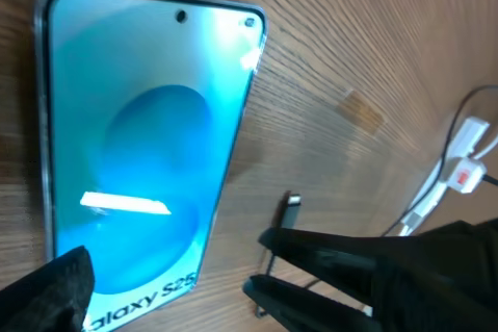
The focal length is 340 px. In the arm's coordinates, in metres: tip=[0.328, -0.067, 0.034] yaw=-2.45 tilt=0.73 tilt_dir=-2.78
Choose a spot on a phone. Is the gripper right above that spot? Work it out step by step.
Phone: at (149, 51)
Spot straight below the gripper: (160, 183)
Offset right in the image ≈ 0.005 m, after correcting for the viewing angle (in raw pixels, the point is left of the landing spot)
Offset up in the image ≈ 0.048 m
Image right, in the arm's axes = (cos(yaw), sin(yaw)) = (cos(-2.45), sin(-2.45)) = (-0.770, -0.638)
Image up, in the arm's axes = (-sin(yaw), cos(yaw)) = (0.638, -0.770)
Move = offset right · image right + offset up · image up = 0.005 · (-0.770, -0.638) + 0.048 · (0.638, -0.770) = (0.027, -0.040) m
New position = tip + move = (0.328, -0.067) + (0.027, -0.040) = (0.355, -0.107) m
Distance to move = √(0.027² + (-0.040)²) = 0.048 m
Lined up (within 0.02 m)? 0.048 ≥ 0.02, so no
